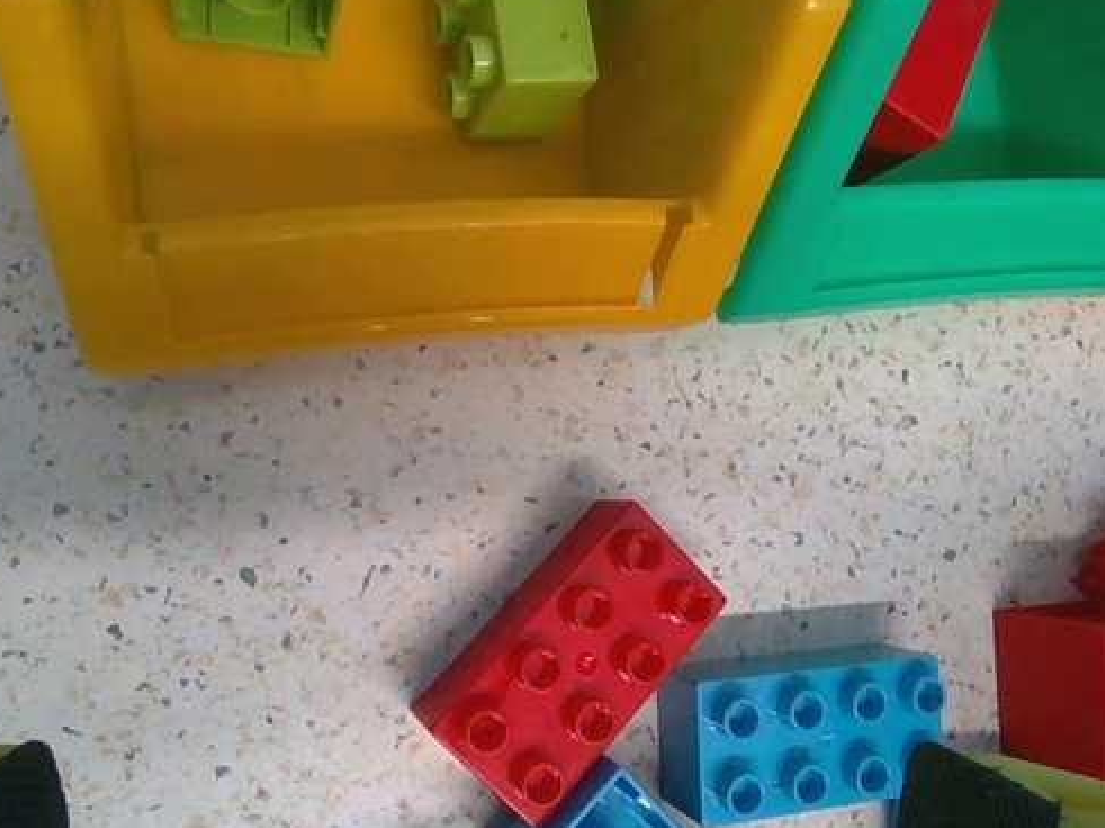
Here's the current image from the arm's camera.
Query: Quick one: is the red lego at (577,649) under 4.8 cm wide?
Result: yes
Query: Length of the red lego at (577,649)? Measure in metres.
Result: Looks like 0.062 m.
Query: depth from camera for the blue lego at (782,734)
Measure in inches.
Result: 7.5 in or so.
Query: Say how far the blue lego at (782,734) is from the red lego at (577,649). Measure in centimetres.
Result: Somewhere around 5.2 cm.
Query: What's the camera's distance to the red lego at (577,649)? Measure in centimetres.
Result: It's 18.0 cm away.
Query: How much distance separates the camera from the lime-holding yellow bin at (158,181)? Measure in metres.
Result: I'd say 0.176 m.
